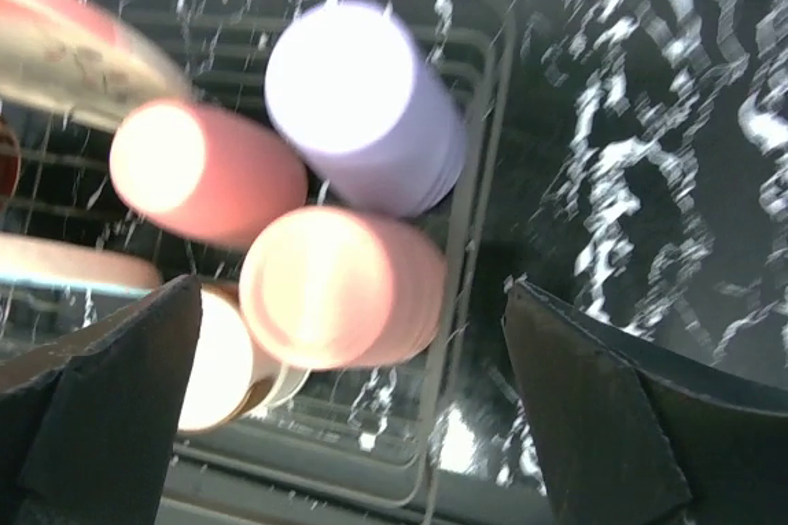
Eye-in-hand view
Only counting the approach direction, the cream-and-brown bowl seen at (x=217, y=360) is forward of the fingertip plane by 0.031 metres.
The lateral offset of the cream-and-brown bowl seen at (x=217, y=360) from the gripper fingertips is 0.062 metres to the left.
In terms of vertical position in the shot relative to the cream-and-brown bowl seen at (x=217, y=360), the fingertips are further up.
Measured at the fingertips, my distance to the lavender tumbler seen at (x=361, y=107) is 0.080 metres.
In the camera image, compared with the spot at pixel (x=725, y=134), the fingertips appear lower.
